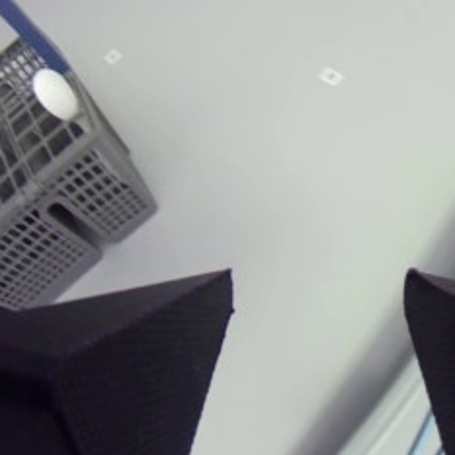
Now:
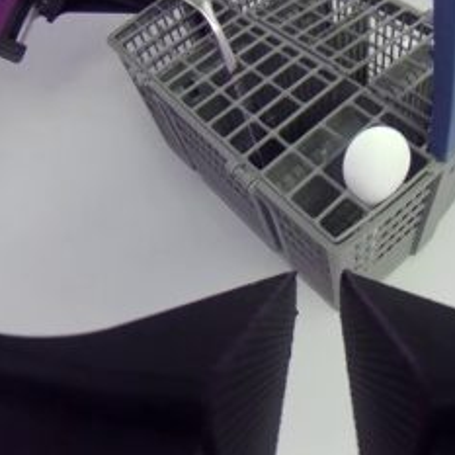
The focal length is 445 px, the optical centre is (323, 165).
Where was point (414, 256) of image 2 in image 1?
[109, 258]
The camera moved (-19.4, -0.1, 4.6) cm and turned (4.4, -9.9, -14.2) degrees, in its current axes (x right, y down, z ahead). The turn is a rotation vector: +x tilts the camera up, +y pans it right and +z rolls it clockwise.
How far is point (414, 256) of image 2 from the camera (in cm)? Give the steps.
Same point in image 1: (109, 258)
Lens distortion: too large to triangulate
Depth ≈ 29.7 cm
